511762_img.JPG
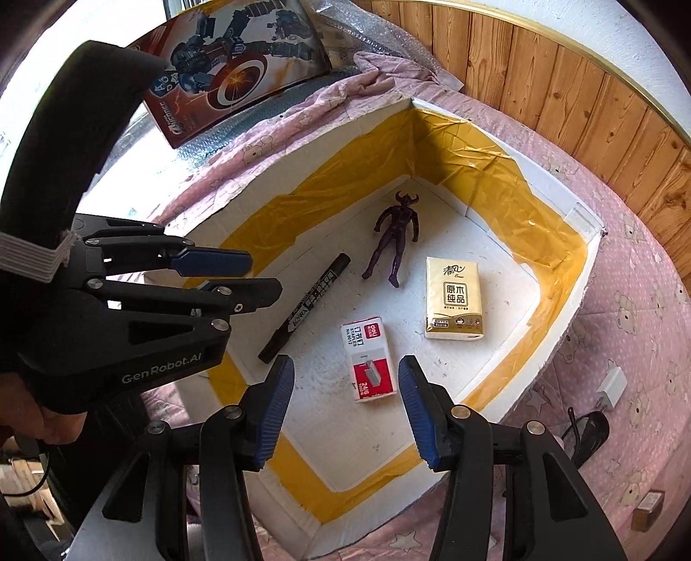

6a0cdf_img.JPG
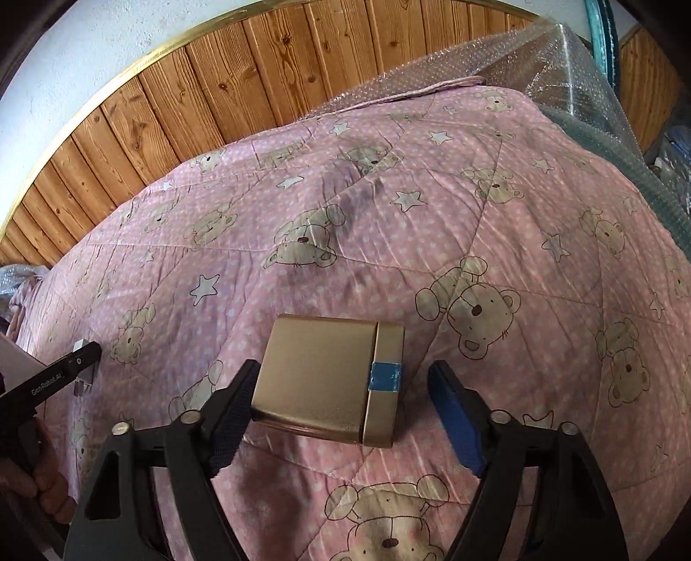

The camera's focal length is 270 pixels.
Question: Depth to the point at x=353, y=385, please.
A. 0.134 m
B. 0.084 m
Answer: B

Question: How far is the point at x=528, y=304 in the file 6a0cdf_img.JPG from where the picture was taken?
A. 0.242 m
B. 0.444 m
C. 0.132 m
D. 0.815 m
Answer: C

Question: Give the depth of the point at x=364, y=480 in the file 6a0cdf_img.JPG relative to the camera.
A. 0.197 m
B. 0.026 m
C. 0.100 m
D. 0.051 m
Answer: C

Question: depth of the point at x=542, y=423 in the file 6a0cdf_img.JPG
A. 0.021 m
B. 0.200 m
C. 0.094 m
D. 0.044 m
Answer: C

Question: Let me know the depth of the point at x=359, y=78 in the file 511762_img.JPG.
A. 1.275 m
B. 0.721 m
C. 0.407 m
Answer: C

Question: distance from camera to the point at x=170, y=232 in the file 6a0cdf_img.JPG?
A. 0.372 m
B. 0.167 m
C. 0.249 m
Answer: C

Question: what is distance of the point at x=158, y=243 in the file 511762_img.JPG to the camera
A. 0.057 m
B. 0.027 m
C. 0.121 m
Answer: C

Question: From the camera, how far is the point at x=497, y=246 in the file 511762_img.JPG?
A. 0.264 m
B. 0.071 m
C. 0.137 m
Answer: A

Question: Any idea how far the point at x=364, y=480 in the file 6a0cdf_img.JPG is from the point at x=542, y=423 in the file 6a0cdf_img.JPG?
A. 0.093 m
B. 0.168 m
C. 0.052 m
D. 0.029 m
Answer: A

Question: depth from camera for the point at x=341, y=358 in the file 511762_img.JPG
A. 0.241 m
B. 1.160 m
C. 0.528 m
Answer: A

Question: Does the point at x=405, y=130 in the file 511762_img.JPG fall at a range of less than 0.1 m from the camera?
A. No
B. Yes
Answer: A

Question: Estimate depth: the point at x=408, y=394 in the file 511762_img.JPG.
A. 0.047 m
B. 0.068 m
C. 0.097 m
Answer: C

